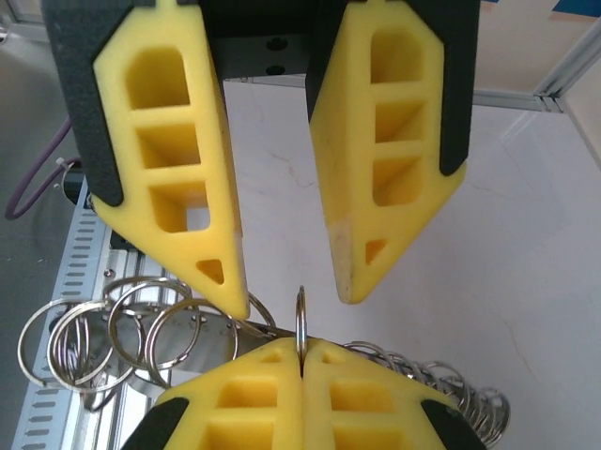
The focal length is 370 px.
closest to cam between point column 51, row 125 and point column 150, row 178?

Point column 150, row 178.

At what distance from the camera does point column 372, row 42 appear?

7.3 cm.

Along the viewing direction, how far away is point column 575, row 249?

55.2 cm.

